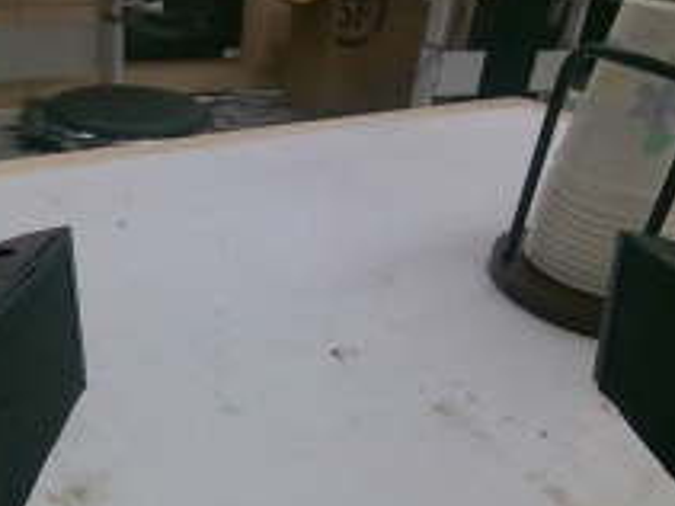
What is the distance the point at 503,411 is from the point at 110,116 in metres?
1.068

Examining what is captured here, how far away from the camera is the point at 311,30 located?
2850 mm

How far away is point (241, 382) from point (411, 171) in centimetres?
29.6

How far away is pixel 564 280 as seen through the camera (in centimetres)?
36.2

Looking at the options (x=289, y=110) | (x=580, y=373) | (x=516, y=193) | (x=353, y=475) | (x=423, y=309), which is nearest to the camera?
(x=353, y=475)

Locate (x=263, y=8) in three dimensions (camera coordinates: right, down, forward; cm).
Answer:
(-32.1, -105.4, 298.9)

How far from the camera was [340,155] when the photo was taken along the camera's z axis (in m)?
0.544

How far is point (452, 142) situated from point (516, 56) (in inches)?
47.72

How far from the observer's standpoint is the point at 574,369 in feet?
1.050

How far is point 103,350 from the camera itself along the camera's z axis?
278 mm

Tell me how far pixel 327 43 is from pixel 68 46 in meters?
1.050

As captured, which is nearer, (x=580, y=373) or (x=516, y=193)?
(x=580, y=373)

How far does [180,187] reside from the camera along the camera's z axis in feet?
1.443

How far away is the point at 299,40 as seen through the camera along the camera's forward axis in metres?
2.939

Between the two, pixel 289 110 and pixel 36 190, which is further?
pixel 289 110

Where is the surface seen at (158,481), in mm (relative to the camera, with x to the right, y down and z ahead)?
(-59, 75, 221)

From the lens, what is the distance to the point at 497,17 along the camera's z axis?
1703mm

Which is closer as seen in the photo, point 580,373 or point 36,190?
point 580,373

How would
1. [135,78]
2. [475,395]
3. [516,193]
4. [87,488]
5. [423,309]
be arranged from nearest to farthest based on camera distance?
[87,488] < [475,395] < [423,309] < [516,193] < [135,78]

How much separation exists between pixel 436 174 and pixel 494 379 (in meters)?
0.256

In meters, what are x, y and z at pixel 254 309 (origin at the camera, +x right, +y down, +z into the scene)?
(-0.040, 0.026, 0.326)

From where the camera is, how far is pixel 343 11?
2.720 m

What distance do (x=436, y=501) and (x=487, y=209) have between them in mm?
279
